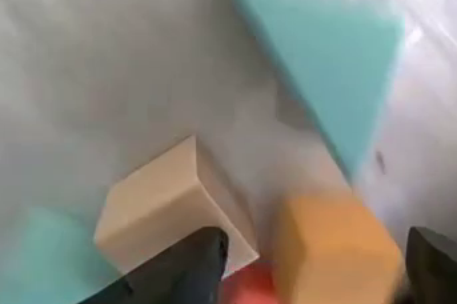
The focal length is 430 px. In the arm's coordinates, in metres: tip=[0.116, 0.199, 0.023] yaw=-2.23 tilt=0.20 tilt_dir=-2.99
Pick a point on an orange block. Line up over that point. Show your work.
Orange block: at (333, 260)
Where the gripper would land: (294, 179)
Gap right in the image ≈ 0.007 m
Gap up in the image ≈ -0.010 m
Image right, in the arm's axes = (cos(yaw), sin(yaw)) = (cos(-2.23), sin(-2.23)) = (-0.612, -0.790)
Image up, in the arm's axes = (-sin(yaw), cos(yaw)) = (0.790, -0.612)
Move = gap right × image right + gap up × image up = 0.007 × (-0.612, -0.790) + (-0.010) × (0.790, -0.612) = (-0.012, 0.001) m
Target = tip + move = (0.116, 0.199) + (-0.012, 0.001) = (0.104, 0.200) m
Distance to move = √((-0.012)² + 0.001²) = 0.012 m
Lined up before the move (within 0.02 m)? 0.012 < 0.02, so yes
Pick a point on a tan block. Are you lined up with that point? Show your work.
Tan block: at (168, 207)
Where the gripper would land: (294, 179)
Gap right in the image ≈ -0.035 m
Gap up in the image ≈ 0.012 m, ignoring height (the point only appears below the landing spot because of the viewpoint)
Image right, in the arm's axes = (cos(yaw), sin(yaw)) = (cos(-2.23), sin(-2.23)) = (-0.612, -0.790)
Image up, in the arm's axes = (-sin(yaw), cos(yaw)) = (0.790, -0.612)
Move = gap right × image right + gap up × image up = -0.035 × (-0.612, -0.790) + 0.012 × (0.790, -0.612) = (0.031, 0.020) m
Target = tip + move = (0.116, 0.199) + (0.031, 0.020) = (0.147, 0.219) m
Distance to move = √(0.031² + 0.020²) = 0.037 m
Lined up (within 0.02 m)? 0.037 ≥ 0.02, so no
